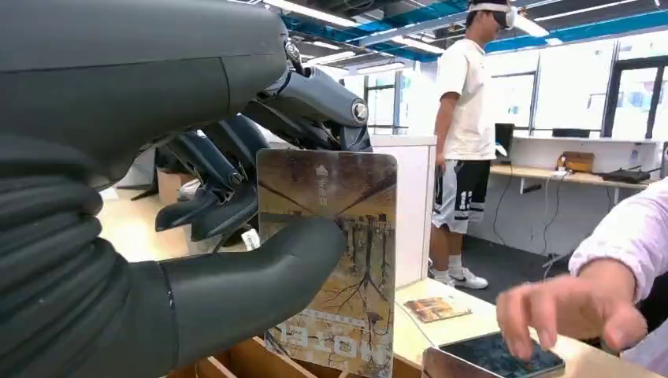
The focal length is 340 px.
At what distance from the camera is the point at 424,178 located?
552mm

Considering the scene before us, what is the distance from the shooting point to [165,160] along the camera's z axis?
1.08 m
